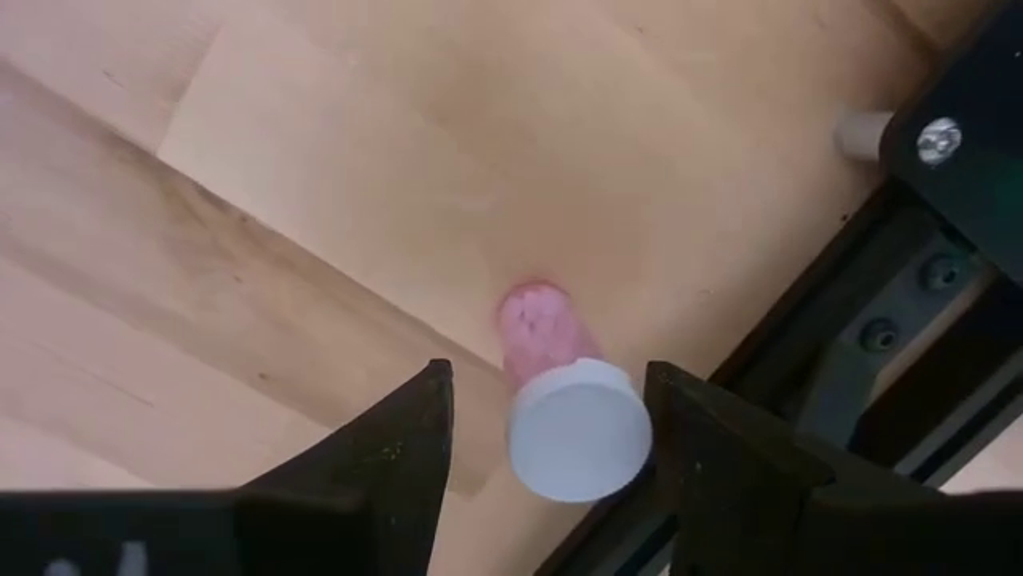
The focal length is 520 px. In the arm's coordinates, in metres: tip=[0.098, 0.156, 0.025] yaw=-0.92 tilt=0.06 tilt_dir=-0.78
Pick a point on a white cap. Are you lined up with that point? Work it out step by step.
White cap: pixel (576, 431)
Going straight down, the gripper lands at: (558, 377)
Gap right in the picture ≈ 0.001 m
Gap up in the picture ≈ 0.001 m
Picture right, in the arm's axes = (cos(yaw), sin(yaw)) = (cos(-0.92), sin(-0.92)) = (0.606, -0.796)
Picture up, in the arm's axes = (-sin(yaw), cos(yaw)) = (0.796, 0.606)
Move = gap right × picture right + gap up × picture up = 0.001 × (0.606, -0.796) + 0.001 × (0.796, 0.606) = (0.001, 0.000) m
New position = tip + move = (0.098, 0.156) + (0.001, 0.000) = (0.099, 0.156) m
Distance to move = √(0.001² + 0.000²) = 0.001 m
Lined up (within 0.02 m)? 0.001 < 0.02, so yes
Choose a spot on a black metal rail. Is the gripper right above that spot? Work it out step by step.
Black metal rail: pixel (895, 322)
Going straight down, the gripper lands at: (558, 377)
Gap right in the picture ≈ 0.088 m
Gap up in the picture ≈ 0.002 m
Picture right, in the arm's axes = (cos(yaw), sin(yaw)) = (cos(-0.92), sin(-0.92)) = (0.606, -0.796)
Picture up, in the arm's axes = (-sin(yaw), cos(yaw)) = (0.796, 0.606)
Move = gap right × picture right + gap up × picture up = 0.088 × (0.606, -0.796) + 0.002 × (0.796, 0.606) = (0.055, -0.069) m
New position = tip + move = (0.098, 0.156) + (0.055, -0.069) = (0.153, 0.087) m
Distance to move = √(0.055² + (-0.069)²) = 0.088 m
Lined up (within 0.02 m)? 0.088 ≥ 0.02, so no
